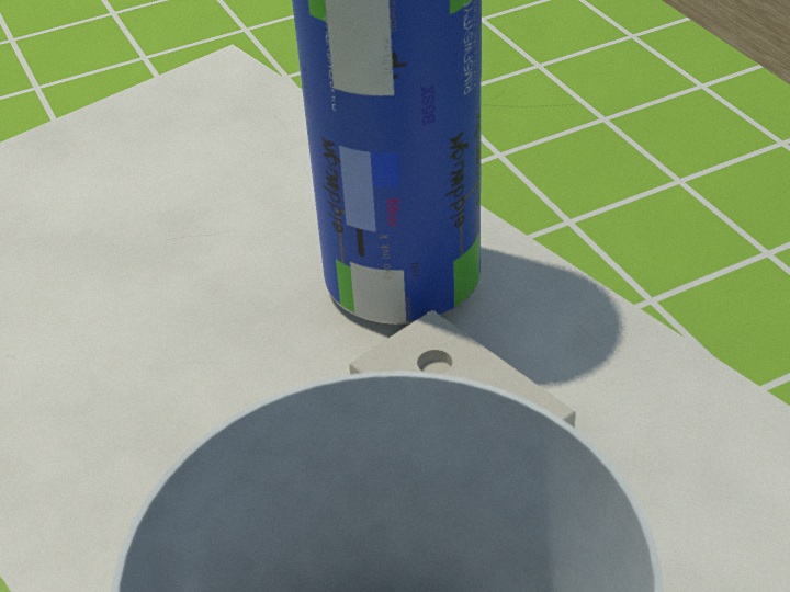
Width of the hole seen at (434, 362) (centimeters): 1 cm
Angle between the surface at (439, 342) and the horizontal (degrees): 0°
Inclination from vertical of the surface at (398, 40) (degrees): 0°
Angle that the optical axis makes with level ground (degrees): 42°
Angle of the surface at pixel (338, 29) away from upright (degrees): 0°
